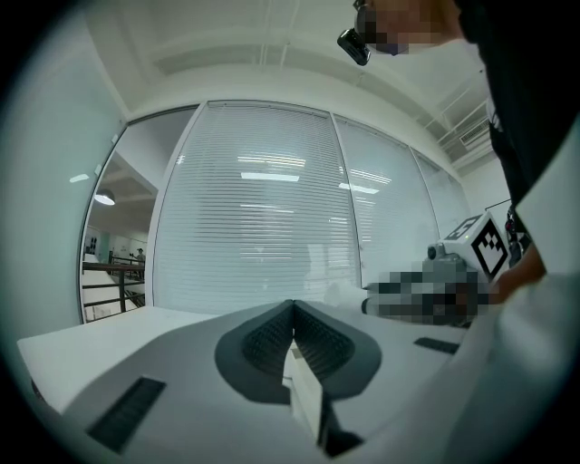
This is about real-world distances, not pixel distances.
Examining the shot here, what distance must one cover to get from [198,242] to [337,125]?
4.156 ft

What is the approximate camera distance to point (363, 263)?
69.6cm

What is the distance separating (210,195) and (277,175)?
1.195 feet

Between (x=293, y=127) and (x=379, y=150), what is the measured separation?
2.478ft

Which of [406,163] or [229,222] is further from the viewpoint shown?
[406,163]

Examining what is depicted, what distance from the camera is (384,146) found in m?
0.996

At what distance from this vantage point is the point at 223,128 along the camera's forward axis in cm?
71.3

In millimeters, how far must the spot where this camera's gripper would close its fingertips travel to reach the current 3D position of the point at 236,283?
543

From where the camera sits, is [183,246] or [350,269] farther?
[350,269]

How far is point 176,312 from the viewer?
0.444 meters

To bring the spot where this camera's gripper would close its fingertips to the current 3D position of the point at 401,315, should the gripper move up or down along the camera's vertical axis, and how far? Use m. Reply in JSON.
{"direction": "down", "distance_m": 0.034}

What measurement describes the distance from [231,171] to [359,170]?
0.810 meters

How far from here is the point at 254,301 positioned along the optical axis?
558mm

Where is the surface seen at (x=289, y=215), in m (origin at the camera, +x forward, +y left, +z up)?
(0.673, 0.008, 0.081)

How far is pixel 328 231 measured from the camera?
0.694m

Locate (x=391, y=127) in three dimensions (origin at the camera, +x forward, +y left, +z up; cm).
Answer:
(112.8, -114.3, 119.6)

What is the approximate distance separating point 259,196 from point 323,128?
74.9 cm

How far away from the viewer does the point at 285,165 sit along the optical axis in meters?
0.732

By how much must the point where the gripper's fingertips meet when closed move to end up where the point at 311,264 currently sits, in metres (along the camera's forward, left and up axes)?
(0.532, -0.089, -0.104)

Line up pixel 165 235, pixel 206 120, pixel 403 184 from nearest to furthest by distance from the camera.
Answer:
pixel 165 235 < pixel 206 120 < pixel 403 184

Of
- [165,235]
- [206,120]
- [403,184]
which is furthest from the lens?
[403,184]

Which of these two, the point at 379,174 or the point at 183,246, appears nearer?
the point at 183,246

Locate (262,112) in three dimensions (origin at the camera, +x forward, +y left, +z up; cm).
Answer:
(80.2, 20.9, 86.8)

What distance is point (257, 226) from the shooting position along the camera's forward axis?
0.632 metres

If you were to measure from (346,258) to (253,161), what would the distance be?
73.3 cm

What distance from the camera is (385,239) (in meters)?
0.761

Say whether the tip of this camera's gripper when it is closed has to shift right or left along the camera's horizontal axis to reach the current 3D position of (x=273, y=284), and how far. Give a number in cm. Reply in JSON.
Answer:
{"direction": "left", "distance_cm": 8.8}
